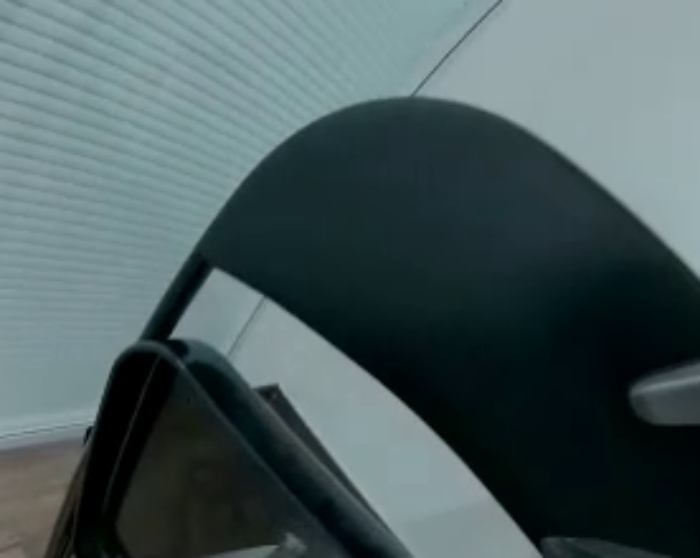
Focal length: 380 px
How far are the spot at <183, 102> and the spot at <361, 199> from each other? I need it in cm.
Approx. 50.4 centimeters.
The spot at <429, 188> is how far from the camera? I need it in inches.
Approx. 9.6 inches.
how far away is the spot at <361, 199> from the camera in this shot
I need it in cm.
Approx. 26.4 centimeters.
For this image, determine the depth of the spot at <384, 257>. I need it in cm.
Approx. 25.0 centimeters.
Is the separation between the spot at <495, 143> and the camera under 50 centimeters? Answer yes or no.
Yes.
